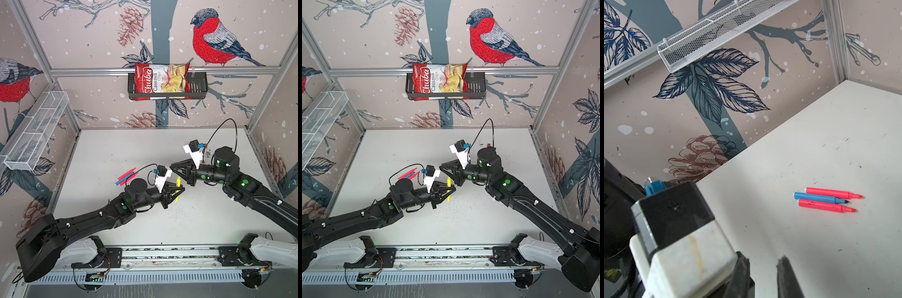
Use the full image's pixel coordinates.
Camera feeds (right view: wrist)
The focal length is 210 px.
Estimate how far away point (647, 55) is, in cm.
53.0
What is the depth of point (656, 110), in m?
0.623
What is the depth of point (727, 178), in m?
0.648
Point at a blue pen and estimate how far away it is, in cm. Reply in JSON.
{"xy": [819, 199], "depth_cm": 45.8}
